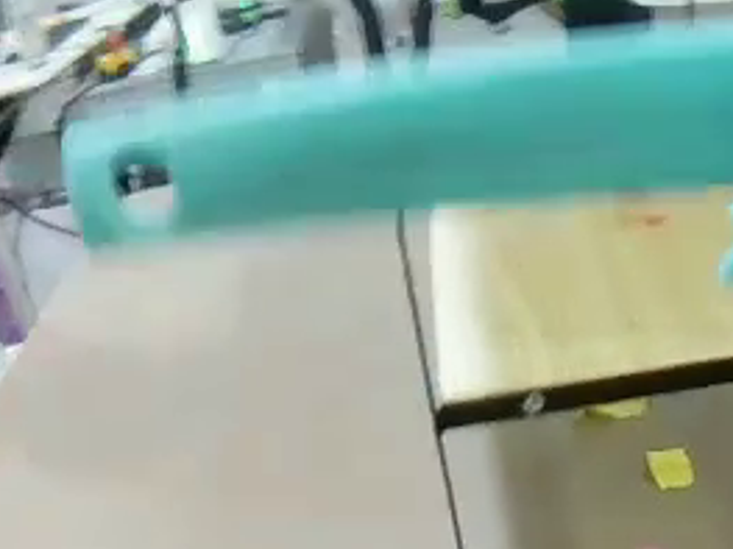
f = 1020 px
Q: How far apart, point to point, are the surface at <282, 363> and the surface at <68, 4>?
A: roughly 274.7 cm
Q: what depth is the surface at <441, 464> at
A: roughly 61.6 cm
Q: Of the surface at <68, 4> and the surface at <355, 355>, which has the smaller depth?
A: the surface at <355, 355>
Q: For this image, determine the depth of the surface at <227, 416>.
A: roughly 74.7 cm
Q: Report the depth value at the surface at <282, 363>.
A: roughly 79.3 cm
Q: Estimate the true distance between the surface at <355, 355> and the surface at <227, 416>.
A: roughly 10.7 cm
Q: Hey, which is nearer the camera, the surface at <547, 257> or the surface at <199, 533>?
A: the surface at <547, 257>
